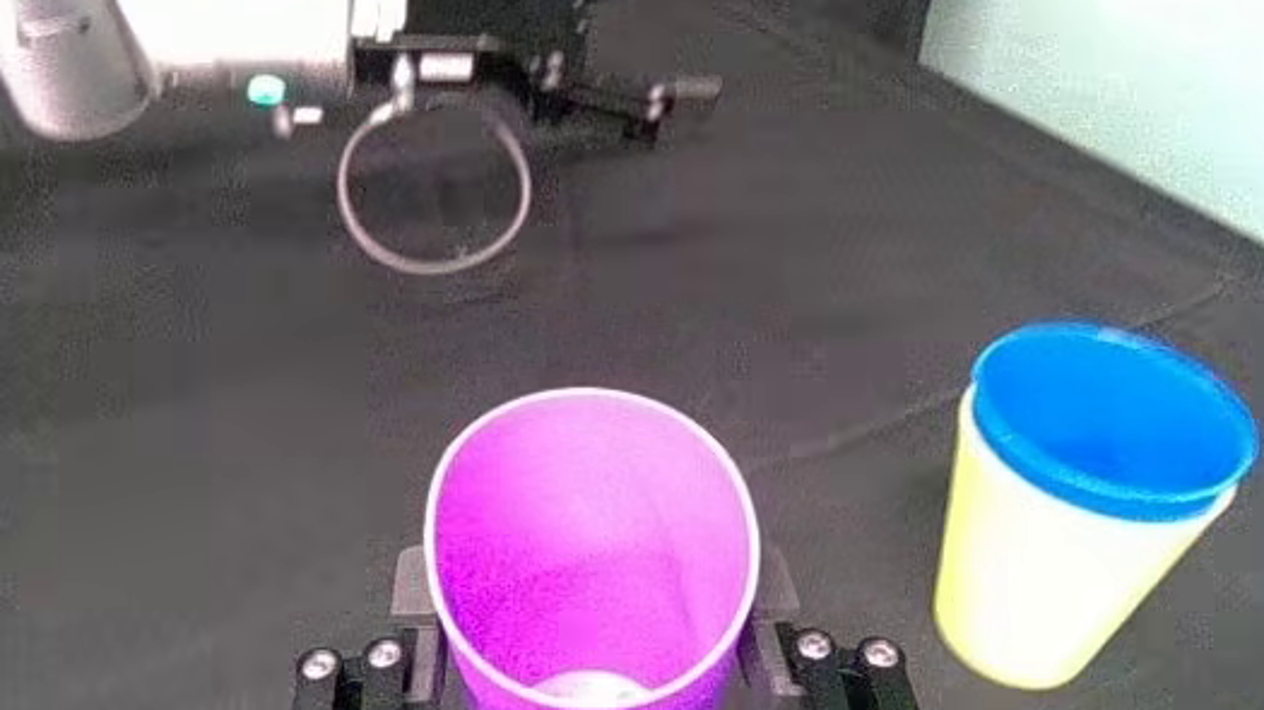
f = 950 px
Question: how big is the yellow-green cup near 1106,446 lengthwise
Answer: 4.1 inches

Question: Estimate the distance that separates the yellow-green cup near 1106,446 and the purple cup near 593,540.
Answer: 6.8 inches

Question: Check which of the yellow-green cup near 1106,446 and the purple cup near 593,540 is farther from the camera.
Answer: the yellow-green cup

